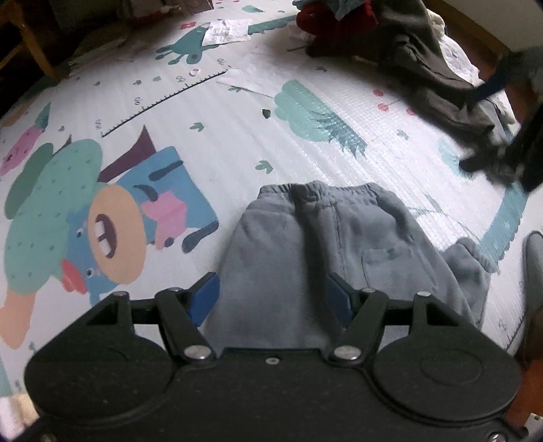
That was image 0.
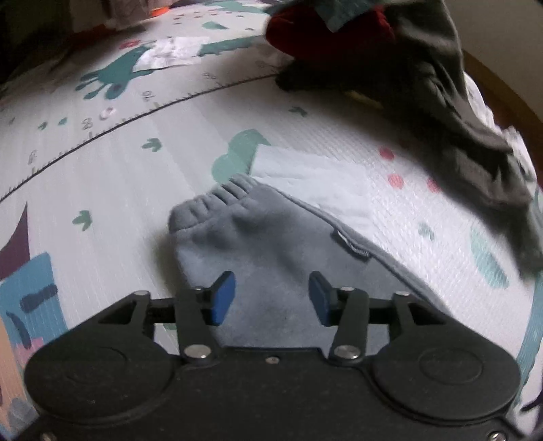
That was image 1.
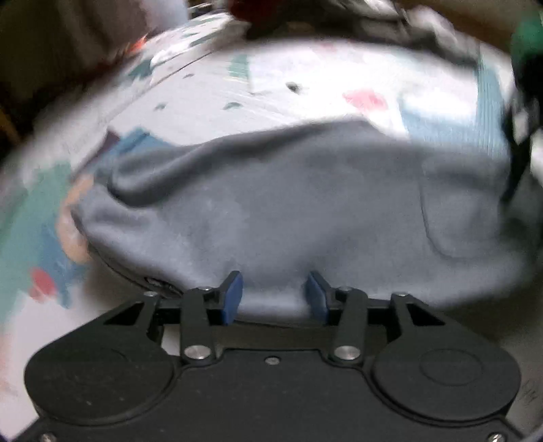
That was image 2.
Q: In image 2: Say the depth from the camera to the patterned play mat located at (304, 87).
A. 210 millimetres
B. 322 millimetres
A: B. 322 millimetres
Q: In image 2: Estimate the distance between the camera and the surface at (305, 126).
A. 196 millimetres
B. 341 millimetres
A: A. 196 millimetres
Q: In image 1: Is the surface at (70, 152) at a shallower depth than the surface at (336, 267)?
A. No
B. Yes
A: A. No
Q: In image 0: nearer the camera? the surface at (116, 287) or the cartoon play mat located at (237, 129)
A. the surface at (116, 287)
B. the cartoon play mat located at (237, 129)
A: A. the surface at (116, 287)
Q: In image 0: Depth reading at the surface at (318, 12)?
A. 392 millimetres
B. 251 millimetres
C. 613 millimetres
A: A. 392 millimetres
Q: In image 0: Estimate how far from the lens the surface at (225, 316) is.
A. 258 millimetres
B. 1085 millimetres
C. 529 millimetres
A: A. 258 millimetres
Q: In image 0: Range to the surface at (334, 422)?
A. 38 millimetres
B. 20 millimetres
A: A. 38 millimetres
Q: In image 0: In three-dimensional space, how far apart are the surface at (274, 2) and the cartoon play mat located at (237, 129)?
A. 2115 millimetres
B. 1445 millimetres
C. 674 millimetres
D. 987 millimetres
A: C. 674 millimetres
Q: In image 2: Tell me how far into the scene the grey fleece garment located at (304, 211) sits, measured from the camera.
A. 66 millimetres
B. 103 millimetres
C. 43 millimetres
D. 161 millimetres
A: D. 161 millimetres
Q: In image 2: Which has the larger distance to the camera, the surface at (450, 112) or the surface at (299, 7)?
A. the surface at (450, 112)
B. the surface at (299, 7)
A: B. the surface at (299, 7)
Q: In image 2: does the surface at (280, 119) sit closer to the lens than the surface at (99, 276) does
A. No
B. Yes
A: A. No
